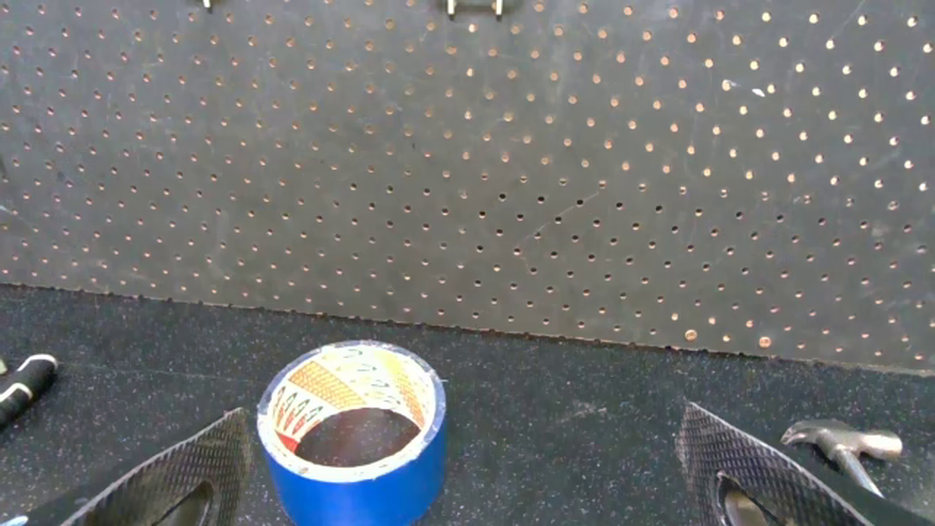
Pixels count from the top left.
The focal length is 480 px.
Query: In image pixel coordinates, with x growing rightward, does the hammer located at (840, 440) have a larger x value than the blue tape roll located at (354, 430)?
Result: yes
Query: Two claims: the blue tape roll located at (354, 430) is to the left of the hammer located at (840, 440), or the blue tape roll located at (354, 430) is to the right of the hammer located at (840, 440), from the camera's view. Which direction appears in the true claim: right or left?
Result: left
